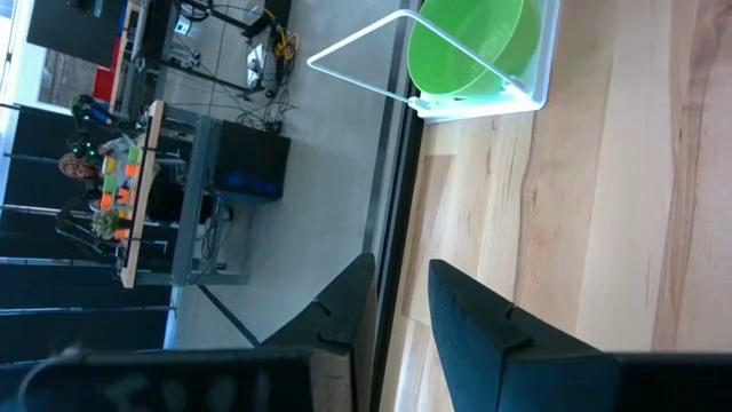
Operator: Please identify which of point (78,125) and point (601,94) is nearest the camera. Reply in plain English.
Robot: Point (601,94).
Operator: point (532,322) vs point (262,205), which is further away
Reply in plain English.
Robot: That's point (262,205).
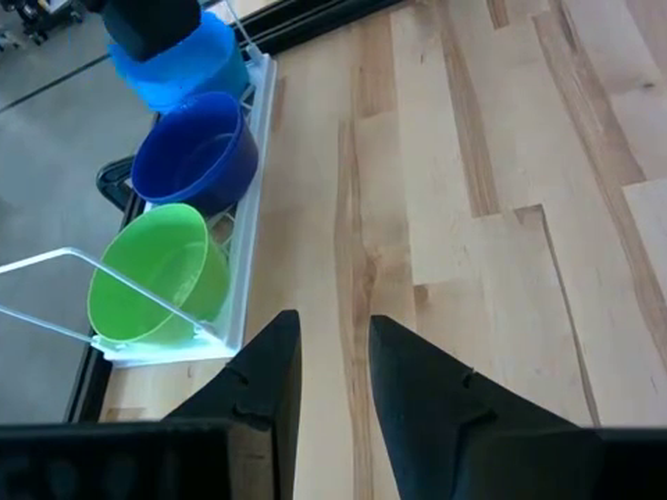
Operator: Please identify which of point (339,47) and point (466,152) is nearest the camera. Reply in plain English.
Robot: Point (466,152).
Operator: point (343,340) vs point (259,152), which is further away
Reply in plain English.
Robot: That's point (259,152).
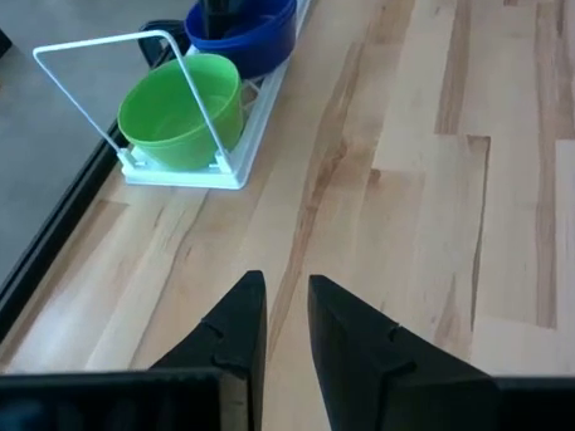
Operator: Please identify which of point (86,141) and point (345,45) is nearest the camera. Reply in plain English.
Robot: Point (345,45).
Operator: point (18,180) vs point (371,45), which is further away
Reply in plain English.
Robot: That's point (18,180).
